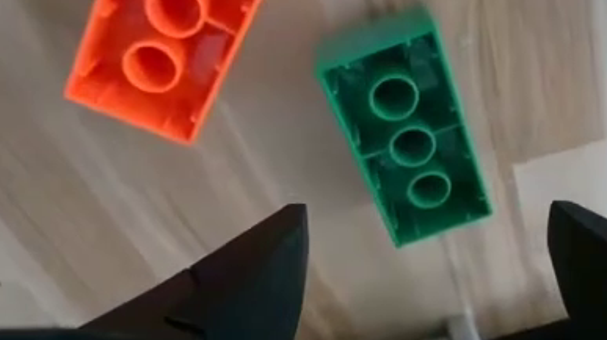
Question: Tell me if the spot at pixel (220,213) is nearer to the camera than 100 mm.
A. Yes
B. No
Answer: B

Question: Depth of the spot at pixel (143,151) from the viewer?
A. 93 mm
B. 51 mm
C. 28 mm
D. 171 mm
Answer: D

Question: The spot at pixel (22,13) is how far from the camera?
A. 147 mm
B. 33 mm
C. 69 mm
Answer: A

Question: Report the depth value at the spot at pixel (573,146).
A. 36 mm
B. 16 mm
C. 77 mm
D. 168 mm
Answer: D

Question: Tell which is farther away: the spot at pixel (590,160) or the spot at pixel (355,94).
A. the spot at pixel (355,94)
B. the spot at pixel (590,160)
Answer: B

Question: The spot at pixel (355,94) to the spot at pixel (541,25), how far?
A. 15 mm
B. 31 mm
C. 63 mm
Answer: C

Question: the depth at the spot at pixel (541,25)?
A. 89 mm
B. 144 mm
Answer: B

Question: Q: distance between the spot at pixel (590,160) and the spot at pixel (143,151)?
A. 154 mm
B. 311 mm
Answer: A

